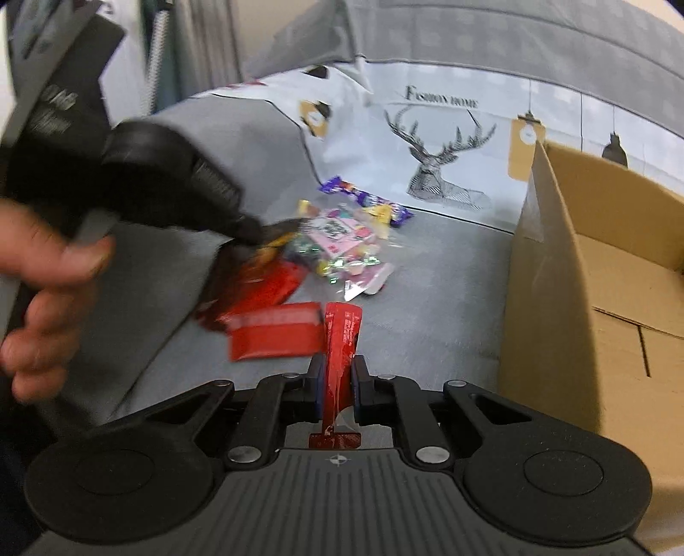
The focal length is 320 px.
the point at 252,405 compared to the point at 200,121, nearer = The point at 252,405
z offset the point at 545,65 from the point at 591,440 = 12.6 inches
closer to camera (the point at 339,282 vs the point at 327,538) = The point at 327,538
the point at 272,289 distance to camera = 12.8 inches
